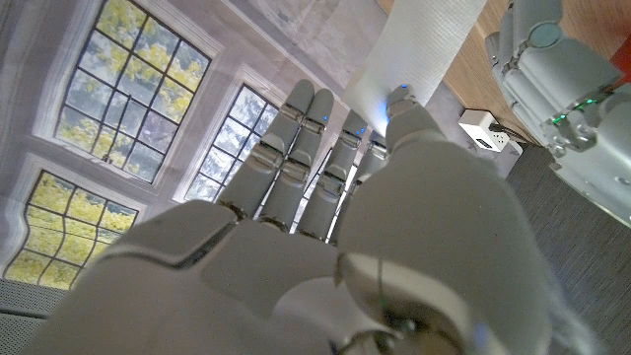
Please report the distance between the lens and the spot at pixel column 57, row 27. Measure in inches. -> 13.7
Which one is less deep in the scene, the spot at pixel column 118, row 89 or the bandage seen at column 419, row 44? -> bandage seen at column 419, row 44
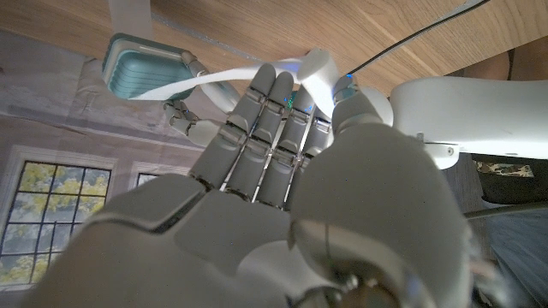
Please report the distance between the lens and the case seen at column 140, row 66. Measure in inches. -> 9.5
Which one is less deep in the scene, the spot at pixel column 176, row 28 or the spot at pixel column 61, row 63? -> spot at pixel column 176, row 28
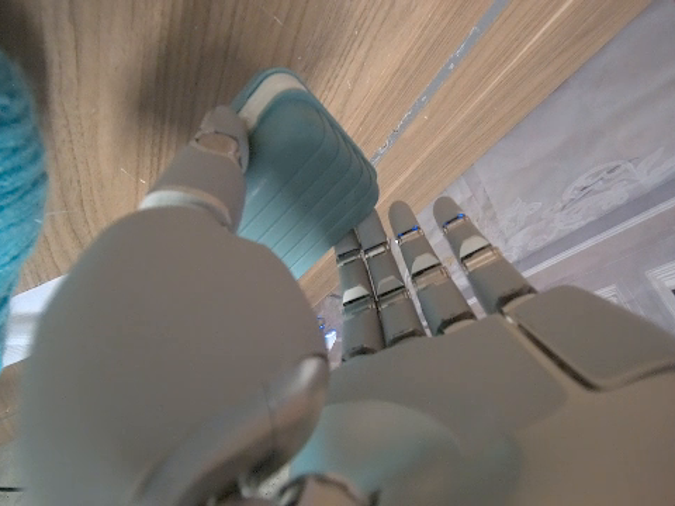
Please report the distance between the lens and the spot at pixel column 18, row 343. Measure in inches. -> 13.5
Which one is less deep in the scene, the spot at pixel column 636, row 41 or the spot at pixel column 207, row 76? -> spot at pixel column 207, row 76
